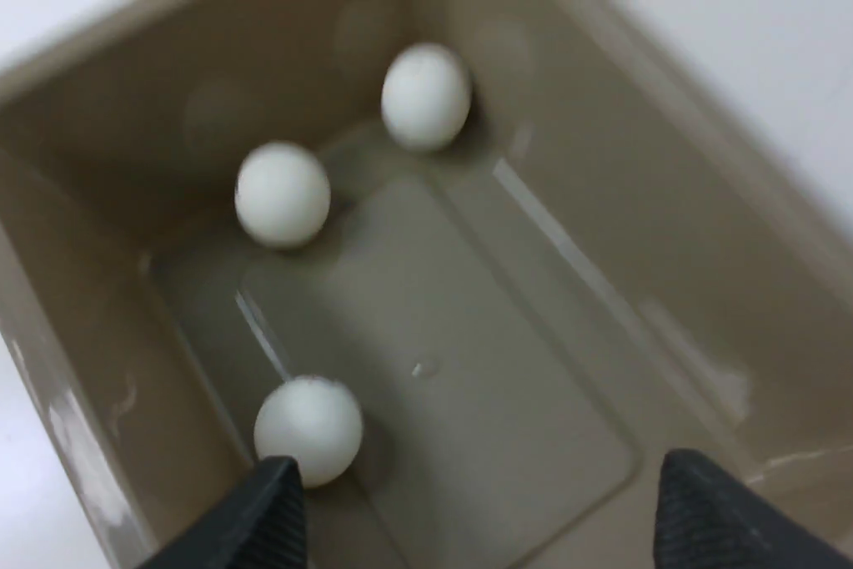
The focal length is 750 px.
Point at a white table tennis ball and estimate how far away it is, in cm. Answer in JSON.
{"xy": [309, 420], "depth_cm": 27.3}
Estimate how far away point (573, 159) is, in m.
0.312
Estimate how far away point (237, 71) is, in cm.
31.4
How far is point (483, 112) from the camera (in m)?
0.354
